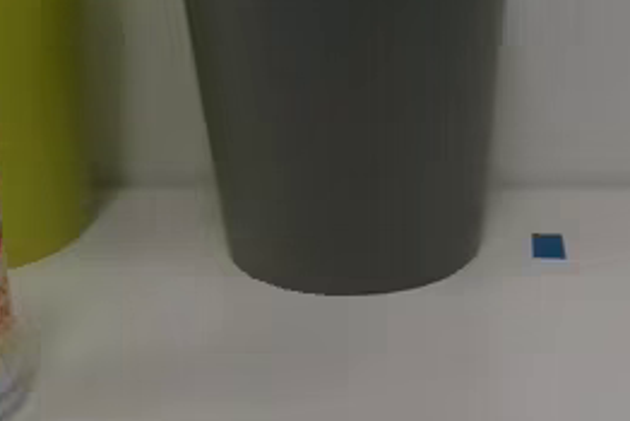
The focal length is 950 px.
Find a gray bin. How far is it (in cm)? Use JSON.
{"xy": [347, 66], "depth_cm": 47.5}
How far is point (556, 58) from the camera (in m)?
0.651
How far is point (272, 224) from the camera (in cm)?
52.3
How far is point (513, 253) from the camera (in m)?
0.564
